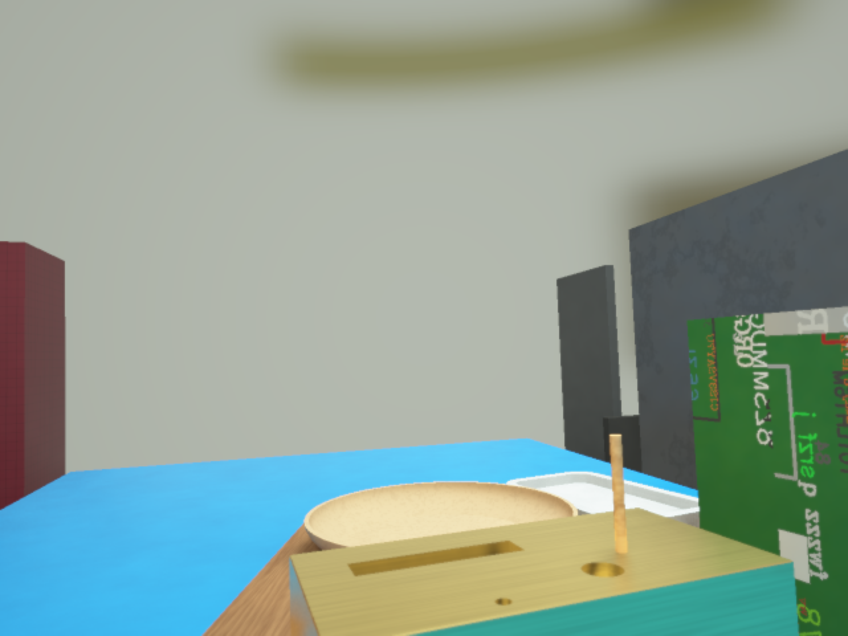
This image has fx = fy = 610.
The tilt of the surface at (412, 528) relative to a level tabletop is 0°.
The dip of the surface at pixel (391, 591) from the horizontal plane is 0°.
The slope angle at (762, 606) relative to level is 90°.
